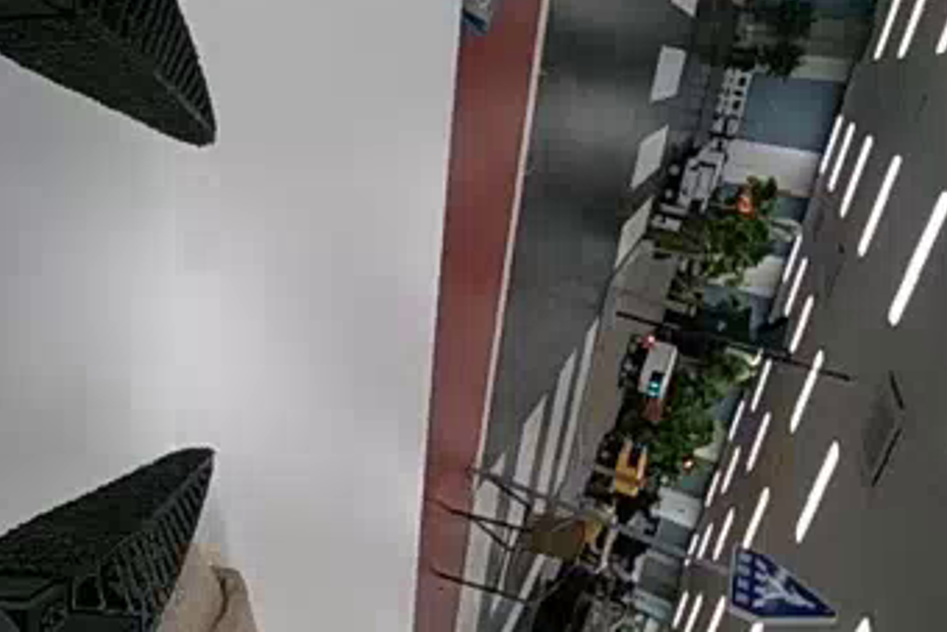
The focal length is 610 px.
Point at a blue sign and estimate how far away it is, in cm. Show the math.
Location: (772, 597)
Opposite edges: (732, 581), (822, 599)
Apparent span = sqrt((822 - 732)^2 + (599 - 581)^2) = 92 px
Real span ≈ 43.0 cm
Depth = focal length * real span / apparent span = 610 * 43.0 / 92 = 285.1 cm
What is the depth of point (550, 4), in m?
2.963
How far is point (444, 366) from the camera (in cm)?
293.9
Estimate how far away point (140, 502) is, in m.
0.153
